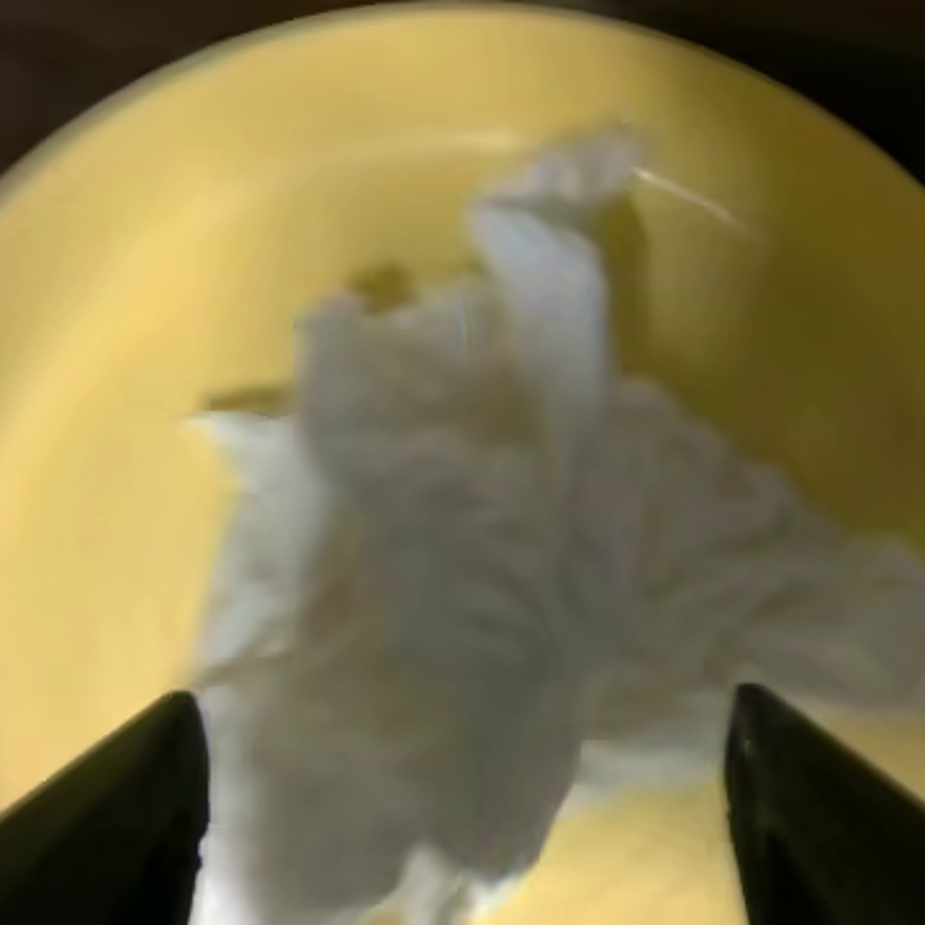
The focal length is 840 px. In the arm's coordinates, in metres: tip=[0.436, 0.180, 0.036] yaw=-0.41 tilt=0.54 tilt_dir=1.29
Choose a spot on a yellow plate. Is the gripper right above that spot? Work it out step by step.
Yellow plate: at (271, 176)
Going straight down, the gripper lands at: (466, 711)
Gap right in the picture ~ -0.031 m
Gap up in the picture ~ 0.084 m
Picture right, in the arm's axes = (cos(yaw), sin(yaw)) = (cos(-0.41), sin(-0.41)) = (0.917, -0.399)
Picture up, in the arm's axes = (-sin(yaw), cos(yaw)) = (0.399, 0.917)
Move = gap right * picture right + gap up * picture up = -0.031 * (0.917, -0.399) + 0.084 * (0.399, 0.917) = (0.005, 0.089) m
New position = tip + move = (0.436, 0.180) + (0.005, 0.089) = (0.441, 0.269) m
Distance to move = sqrt(0.005**2 + 0.089**2) = 0.089 m
Lined up (within 0.02 m)? 0.089 >= 0.02, so no
